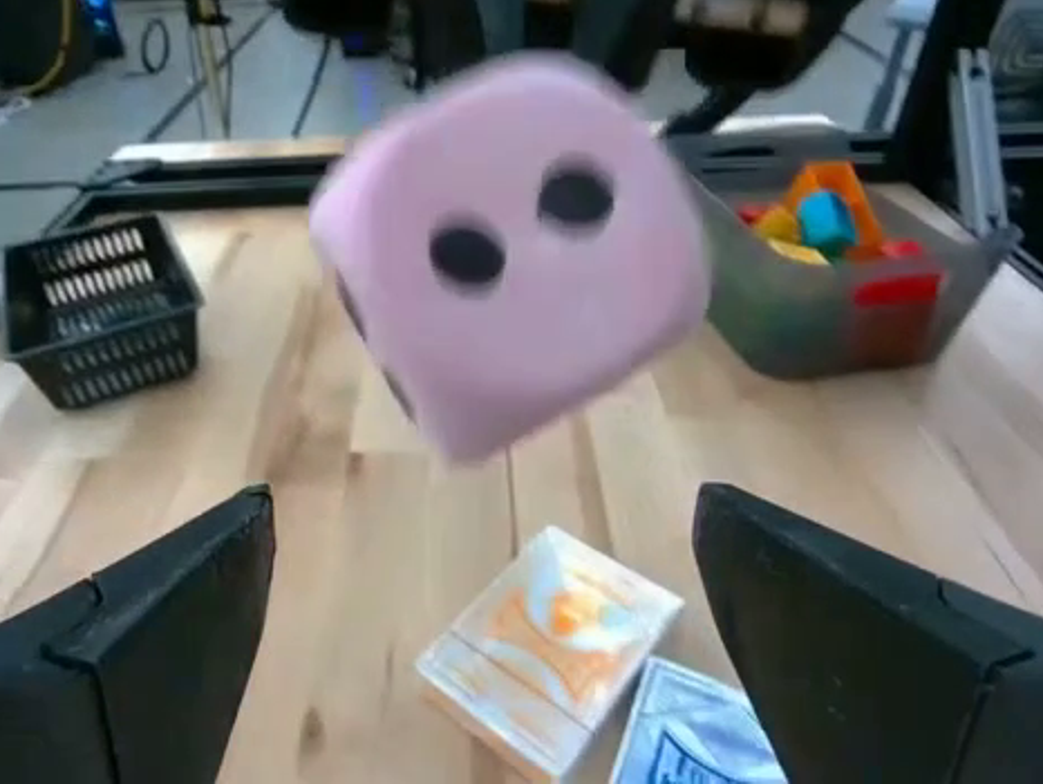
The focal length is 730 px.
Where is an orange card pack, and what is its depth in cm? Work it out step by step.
Location: (529, 668)
Opposite edges: (475, 602), (618, 698)
Size in the image = sqrt((618 - 475)**2 + (698 - 602)**2) = 172 px
Real size ~ 6.4 cm
Depth = focal length * real size / size in the image = 730 * 6.4 / 172 = 27.2 cm
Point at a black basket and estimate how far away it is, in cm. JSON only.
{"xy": [99, 299], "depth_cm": 52.0}
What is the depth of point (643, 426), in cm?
39.8
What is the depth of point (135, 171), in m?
0.693
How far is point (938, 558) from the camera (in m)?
0.319
